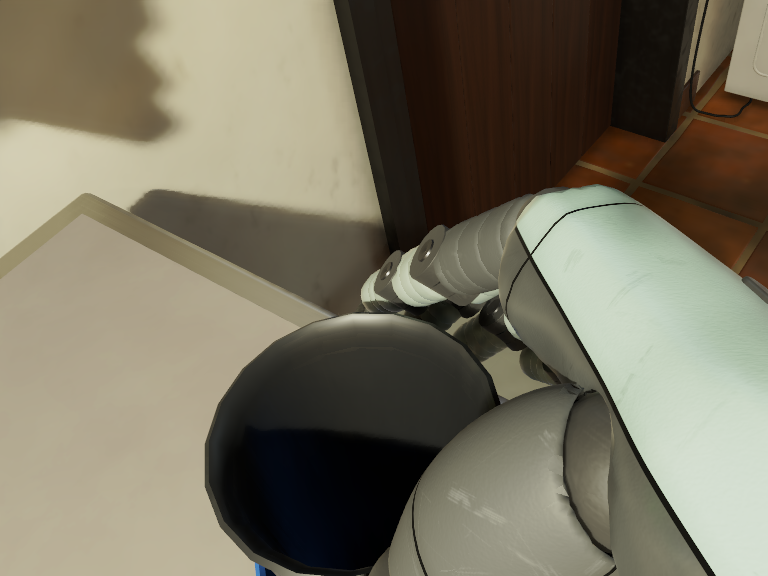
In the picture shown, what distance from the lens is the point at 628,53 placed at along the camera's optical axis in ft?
5.360

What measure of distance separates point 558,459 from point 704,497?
22 millimetres

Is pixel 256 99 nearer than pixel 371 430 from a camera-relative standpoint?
No

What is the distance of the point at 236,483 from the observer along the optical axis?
0.574ft

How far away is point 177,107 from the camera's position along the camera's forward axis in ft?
2.112

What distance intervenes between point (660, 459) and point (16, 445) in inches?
15.75

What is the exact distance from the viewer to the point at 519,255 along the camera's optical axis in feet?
0.428

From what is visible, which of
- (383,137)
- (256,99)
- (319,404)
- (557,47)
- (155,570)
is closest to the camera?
(319,404)

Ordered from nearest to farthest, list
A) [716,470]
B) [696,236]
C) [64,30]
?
[716,470] → [64,30] → [696,236]

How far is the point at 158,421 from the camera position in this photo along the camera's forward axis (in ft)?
1.291

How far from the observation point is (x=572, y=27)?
1.425 m

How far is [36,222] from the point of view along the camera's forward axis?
584 millimetres

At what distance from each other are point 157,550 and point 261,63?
19.37 inches

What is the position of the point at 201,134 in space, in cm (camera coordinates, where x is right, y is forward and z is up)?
(-17.1, 67.6, 14.4)

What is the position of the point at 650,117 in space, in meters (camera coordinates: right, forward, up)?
(0.632, 1.710, 0.404)

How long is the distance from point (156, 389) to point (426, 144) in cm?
86.1

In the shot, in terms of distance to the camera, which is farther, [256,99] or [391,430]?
[256,99]

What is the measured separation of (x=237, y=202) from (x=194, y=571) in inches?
18.60

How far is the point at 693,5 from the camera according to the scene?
4.908ft

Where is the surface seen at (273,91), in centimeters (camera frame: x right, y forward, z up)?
(-11.1, 72.4, 19.7)

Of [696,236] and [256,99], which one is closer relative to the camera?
[256,99]

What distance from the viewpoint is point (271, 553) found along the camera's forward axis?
15.5cm

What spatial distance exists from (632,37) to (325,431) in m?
1.610
